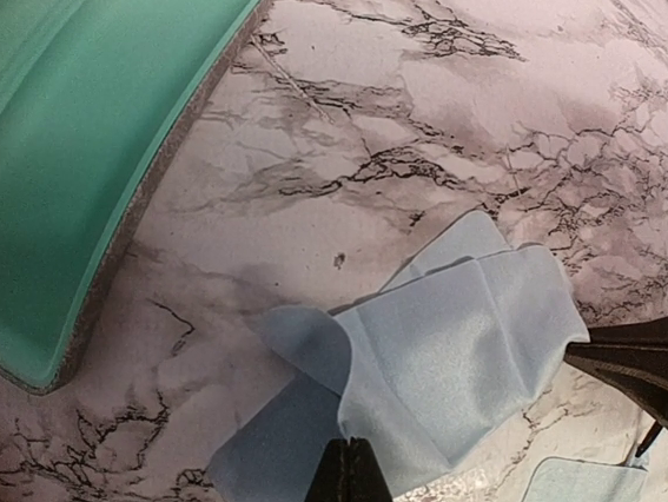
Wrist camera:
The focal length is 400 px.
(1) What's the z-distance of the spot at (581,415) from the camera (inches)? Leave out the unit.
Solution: 5.7
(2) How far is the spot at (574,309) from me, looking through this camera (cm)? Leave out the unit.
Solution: 14.4
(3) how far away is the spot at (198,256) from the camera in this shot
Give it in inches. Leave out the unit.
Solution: 4.6
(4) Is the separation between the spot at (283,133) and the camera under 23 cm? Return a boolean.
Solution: True
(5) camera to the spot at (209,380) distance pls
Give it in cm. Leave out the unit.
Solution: 11.2
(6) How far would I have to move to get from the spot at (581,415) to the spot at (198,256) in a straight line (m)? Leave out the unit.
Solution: 0.171
